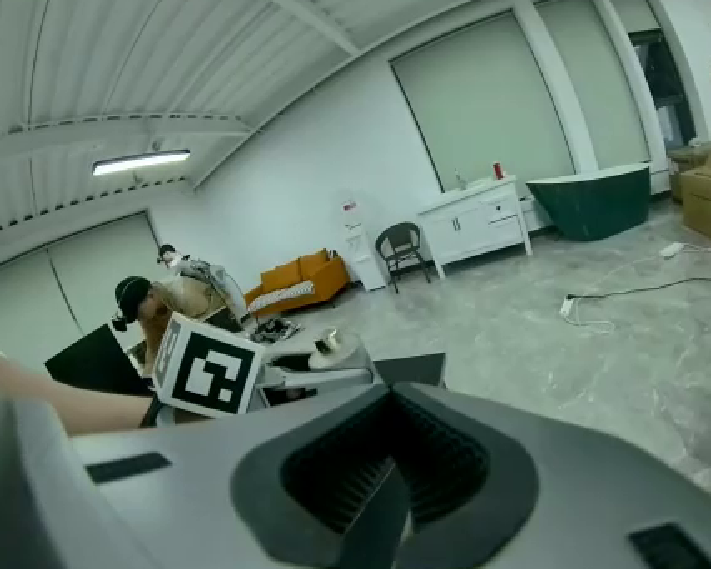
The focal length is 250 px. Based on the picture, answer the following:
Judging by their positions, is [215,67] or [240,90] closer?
[215,67]

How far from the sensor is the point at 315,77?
2502mm

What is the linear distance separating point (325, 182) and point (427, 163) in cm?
138.7

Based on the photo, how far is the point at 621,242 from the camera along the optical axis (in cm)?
143.9

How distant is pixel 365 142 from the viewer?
284.4 centimetres

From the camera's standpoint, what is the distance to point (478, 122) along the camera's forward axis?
2.274 meters

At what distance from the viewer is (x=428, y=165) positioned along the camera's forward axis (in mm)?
2672

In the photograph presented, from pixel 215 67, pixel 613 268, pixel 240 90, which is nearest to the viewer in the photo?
pixel 613 268

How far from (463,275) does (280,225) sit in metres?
2.847

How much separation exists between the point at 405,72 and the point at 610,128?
97.97 inches

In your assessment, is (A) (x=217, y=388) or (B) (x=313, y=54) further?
(B) (x=313, y=54)

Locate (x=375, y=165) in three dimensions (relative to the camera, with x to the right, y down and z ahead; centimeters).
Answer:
(22.3, -148.0, 291.8)

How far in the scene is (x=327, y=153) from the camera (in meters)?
3.094

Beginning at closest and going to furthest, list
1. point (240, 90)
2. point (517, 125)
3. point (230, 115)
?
point (517, 125) < point (240, 90) < point (230, 115)

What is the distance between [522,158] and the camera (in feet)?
7.362

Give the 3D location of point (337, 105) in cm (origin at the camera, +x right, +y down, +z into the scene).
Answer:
(-29.4, -226.3, 277.5)

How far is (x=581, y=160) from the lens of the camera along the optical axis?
1.851m

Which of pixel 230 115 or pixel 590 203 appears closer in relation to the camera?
pixel 590 203

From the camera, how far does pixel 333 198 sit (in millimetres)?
3327

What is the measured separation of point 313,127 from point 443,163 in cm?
179.3

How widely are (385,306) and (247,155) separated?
3211 millimetres

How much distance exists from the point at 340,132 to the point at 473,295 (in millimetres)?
2556

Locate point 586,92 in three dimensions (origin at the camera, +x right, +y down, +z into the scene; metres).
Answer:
(2.440, -2.069, 1.562)
